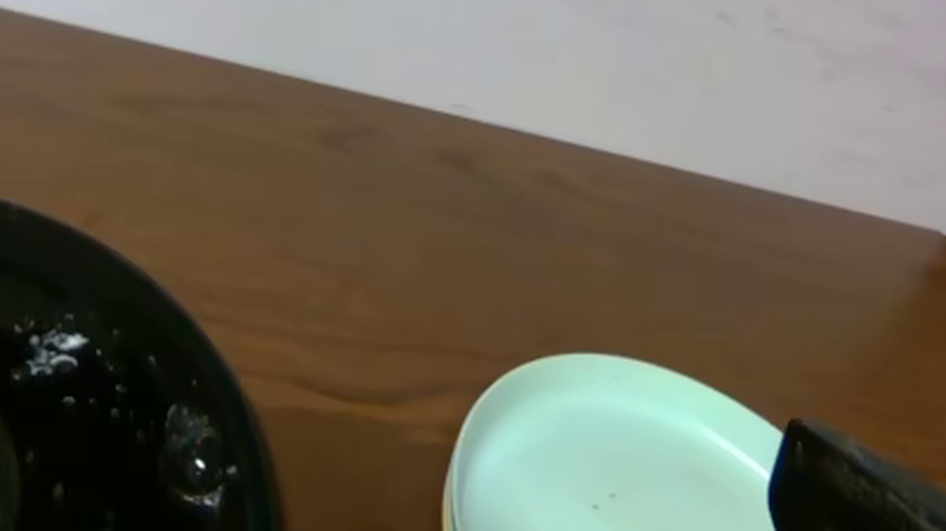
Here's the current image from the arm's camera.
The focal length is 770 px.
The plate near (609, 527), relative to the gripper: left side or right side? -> right
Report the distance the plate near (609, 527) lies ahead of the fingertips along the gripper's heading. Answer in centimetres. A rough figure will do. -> 15 centimetres
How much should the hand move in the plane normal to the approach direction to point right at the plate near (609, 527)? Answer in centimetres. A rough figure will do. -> right: 9 centimetres / down: 17 centimetres
